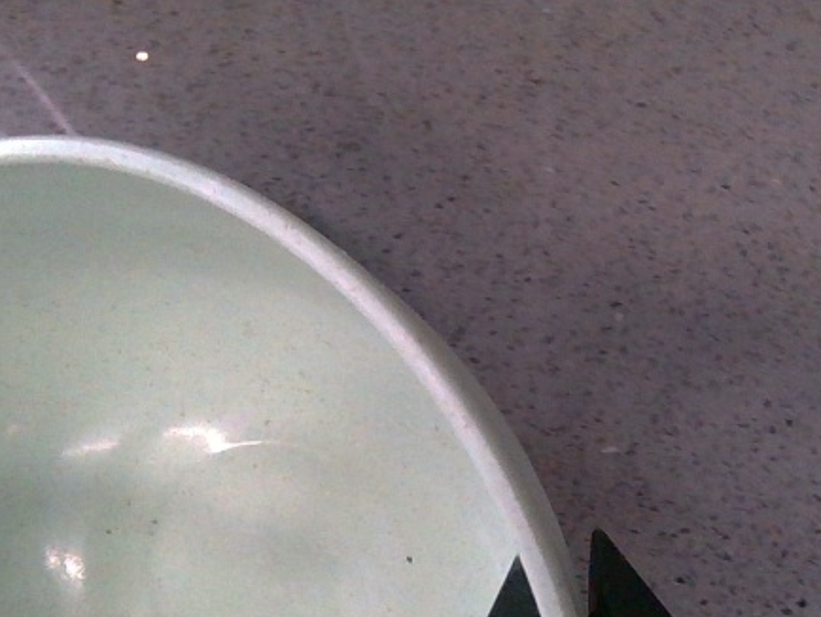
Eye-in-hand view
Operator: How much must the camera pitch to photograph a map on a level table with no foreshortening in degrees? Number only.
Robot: 22
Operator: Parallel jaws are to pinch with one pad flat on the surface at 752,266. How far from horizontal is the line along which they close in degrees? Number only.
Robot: 90
